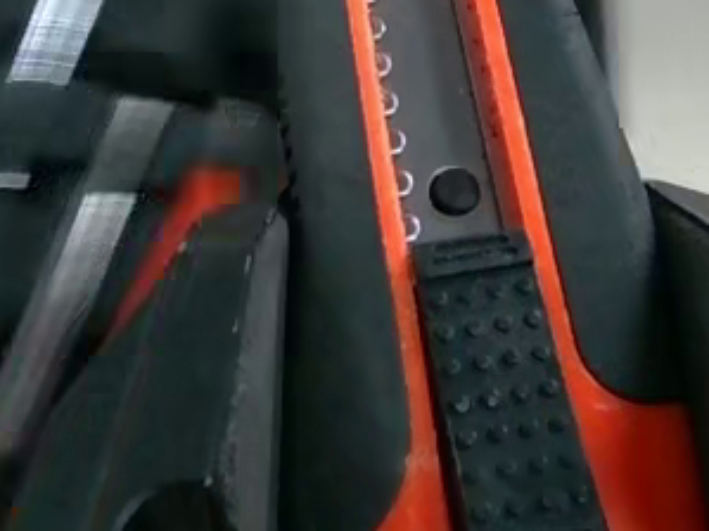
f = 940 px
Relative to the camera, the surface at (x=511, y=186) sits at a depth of 9.4 centimetres.
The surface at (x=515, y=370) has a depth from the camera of 8.3 centimetres.
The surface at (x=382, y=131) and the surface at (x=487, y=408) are 3.3 centimetres apart.
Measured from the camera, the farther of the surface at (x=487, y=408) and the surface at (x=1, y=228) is the surface at (x=1, y=228).
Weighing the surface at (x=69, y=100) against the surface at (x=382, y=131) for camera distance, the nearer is the surface at (x=382, y=131).
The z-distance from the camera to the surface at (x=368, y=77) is 10.2 centimetres.
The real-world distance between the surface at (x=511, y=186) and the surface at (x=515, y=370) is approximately 2.1 centimetres.
